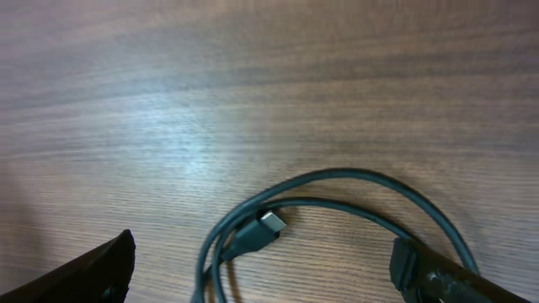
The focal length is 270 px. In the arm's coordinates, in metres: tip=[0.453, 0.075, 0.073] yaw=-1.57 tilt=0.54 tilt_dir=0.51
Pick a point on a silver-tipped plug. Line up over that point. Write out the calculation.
Silver-tipped plug: at (272, 221)
Where the gripper would land: (303, 210)
Error right in the picture ≈ -0.017 m
Error up in the picture ≈ -0.005 m
Picture right, in the arm's axes = (cos(yaw), sin(yaw)) = (cos(-1.57), sin(-1.57)) = (0.001, -1.000)
Picture up, in the arm's axes = (-sin(yaw), cos(yaw)) = (1.000, 0.001)
Move = error right * picture right + error up * picture up = -0.017 * (0.001, -1.000) + (-0.005) * (1.000, 0.001) = (-0.005, 0.017) m
New position = tip + move = (0.453, 0.075) + (-0.005, 0.017) = (0.448, 0.092) m
Distance to move = sqrt((-0.005)^2 + 0.017^2) = 0.018 m
Lined up already (within 0.02 m)? 0.018 < 0.02, so yes
